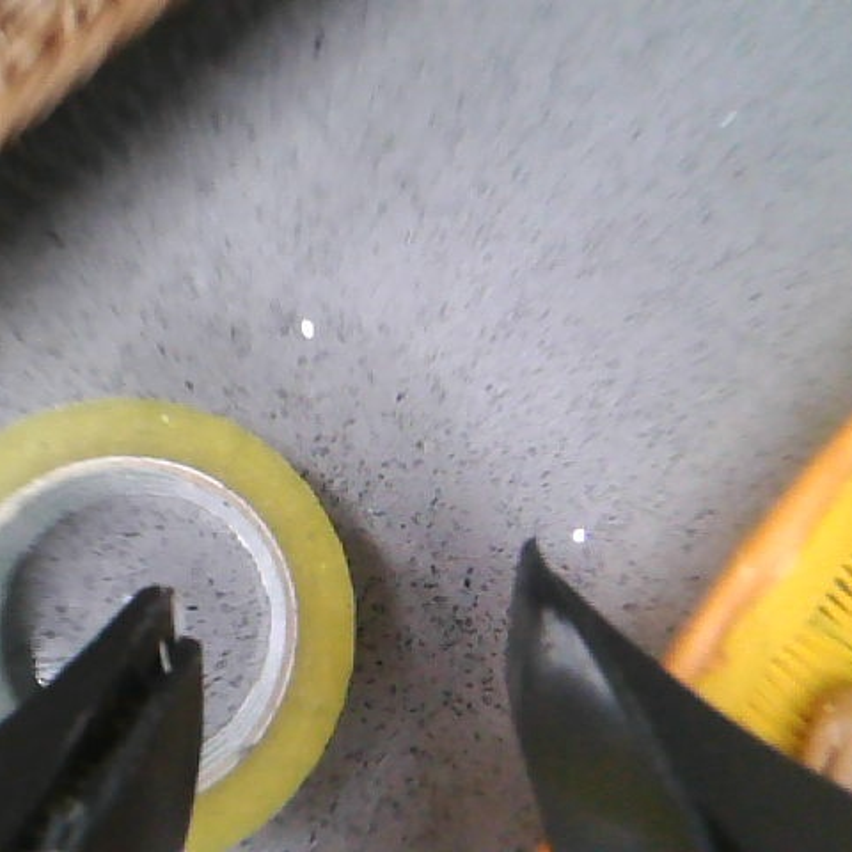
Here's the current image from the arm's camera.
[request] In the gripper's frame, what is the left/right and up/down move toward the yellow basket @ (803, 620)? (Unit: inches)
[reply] Aligning the claw with the yellow basket @ (803, 620) in the gripper's own frame takes 5.5 inches to the right and 3.3 inches down.
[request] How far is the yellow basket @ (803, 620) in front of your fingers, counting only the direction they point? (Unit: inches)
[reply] It's 5.2 inches.
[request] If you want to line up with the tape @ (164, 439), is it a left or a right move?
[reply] Left, as far as I can tell.
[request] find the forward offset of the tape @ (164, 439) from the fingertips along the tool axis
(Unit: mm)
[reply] Close to 100 millimeters.
